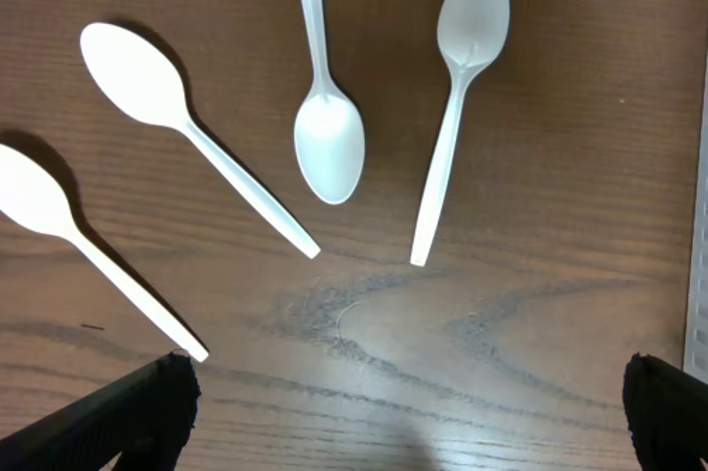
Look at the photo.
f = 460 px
If I want the fingers aimed exactly at the spoon @ [134, 72], how do I shift them without going forward? I need it in cm.
left: 14.6 centimetres, then up: 3.5 centimetres
How much more must the gripper move forward for its fingers to be level with the spoon @ [134, 72]? I need it in cm.
18.3 centimetres
